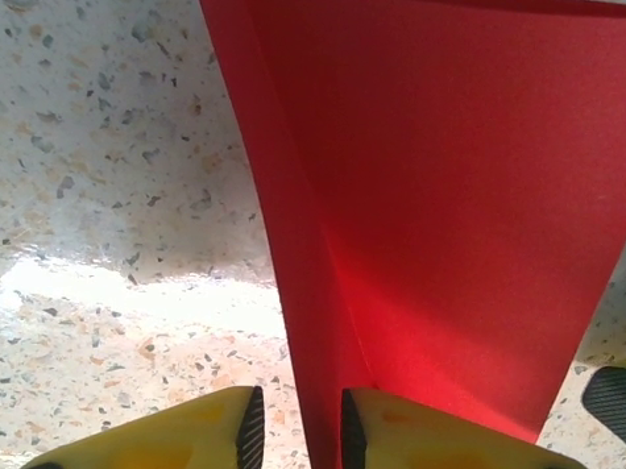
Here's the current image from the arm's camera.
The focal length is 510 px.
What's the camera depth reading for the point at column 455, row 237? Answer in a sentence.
The distance between the lens and the point at column 455, row 237 is 4.5 in.

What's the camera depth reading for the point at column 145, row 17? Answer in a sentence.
The distance between the lens and the point at column 145, row 17 is 3.6 in.

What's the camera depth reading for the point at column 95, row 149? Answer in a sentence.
The distance between the lens and the point at column 95, row 149 is 3.9 in.

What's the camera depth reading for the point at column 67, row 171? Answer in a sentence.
The distance between the lens and the point at column 67, row 171 is 3.9 in.

